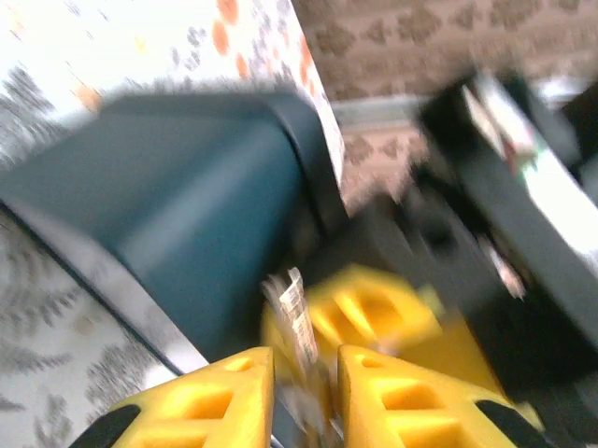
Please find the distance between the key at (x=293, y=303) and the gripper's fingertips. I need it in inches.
0.6 in
